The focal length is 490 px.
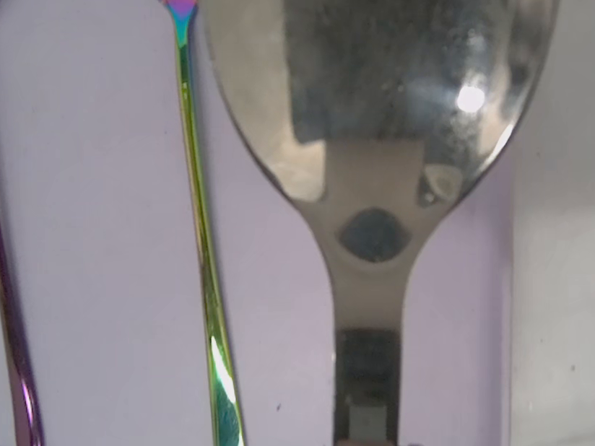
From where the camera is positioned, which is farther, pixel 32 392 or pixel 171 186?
pixel 32 392

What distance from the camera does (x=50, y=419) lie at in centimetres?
21.3

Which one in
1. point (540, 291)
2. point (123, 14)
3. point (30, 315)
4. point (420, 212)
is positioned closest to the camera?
point (420, 212)

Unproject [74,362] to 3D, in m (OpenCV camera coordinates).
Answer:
(-0.082, 0.049, 0.201)

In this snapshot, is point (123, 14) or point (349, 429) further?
point (123, 14)

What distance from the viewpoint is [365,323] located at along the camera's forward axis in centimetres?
8.9

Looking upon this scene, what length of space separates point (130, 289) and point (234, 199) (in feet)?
0.172

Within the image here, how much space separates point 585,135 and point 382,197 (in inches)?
3.13

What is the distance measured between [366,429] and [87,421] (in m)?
0.152

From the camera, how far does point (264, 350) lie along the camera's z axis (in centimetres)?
17.3

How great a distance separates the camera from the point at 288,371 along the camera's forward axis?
0.171m

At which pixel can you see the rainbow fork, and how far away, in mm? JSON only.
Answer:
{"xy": [189, 104], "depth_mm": 159}

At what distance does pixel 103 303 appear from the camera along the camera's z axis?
19.0cm

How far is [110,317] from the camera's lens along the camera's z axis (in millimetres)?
190

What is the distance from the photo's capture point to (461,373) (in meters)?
0.150

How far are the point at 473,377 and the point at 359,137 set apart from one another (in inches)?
4.02

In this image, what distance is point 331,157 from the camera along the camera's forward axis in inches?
3.18

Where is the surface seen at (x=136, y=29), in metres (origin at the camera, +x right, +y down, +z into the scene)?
(-0.049, -0.057, 0.161)

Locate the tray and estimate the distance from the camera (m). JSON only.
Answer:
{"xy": [79, 216], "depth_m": 0.184}
